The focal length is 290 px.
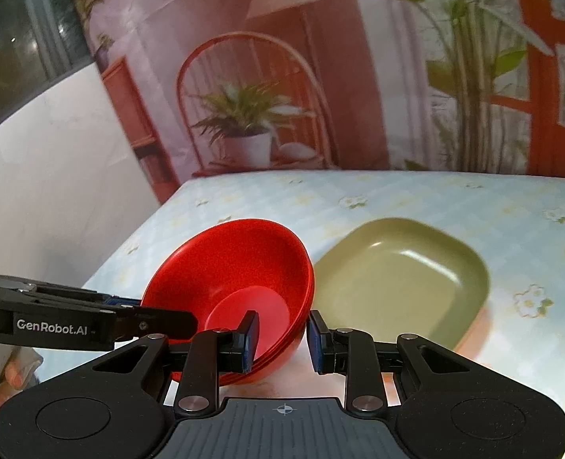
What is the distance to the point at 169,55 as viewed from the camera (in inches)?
25.50

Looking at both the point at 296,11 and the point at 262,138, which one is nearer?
the point at 296,11

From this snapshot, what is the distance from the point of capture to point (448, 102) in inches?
17.15

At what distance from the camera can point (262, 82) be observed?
23.27 inches

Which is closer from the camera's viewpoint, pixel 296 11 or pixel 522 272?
pixel 522 272

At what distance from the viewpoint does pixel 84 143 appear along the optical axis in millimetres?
994

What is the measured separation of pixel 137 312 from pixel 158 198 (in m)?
1.046

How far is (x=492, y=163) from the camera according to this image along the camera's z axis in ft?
1.473

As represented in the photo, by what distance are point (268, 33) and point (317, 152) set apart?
0.281m

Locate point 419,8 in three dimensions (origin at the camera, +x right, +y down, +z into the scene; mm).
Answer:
(221, -367, 354)

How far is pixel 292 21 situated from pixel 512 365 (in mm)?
610

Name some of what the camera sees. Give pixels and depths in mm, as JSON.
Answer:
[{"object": "potted plant", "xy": [248, 137], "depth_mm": 705}, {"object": "white wall", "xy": [58, 177], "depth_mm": 959}]

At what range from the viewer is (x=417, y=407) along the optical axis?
0.051 m

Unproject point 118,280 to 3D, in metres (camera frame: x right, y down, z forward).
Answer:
(-0.278, 0.083, 0.450)

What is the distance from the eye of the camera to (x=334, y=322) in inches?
10.20

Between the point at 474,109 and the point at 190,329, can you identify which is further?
the point at 474,109

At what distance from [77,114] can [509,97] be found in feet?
4.444

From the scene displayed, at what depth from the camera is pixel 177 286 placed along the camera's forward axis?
0.197 meters
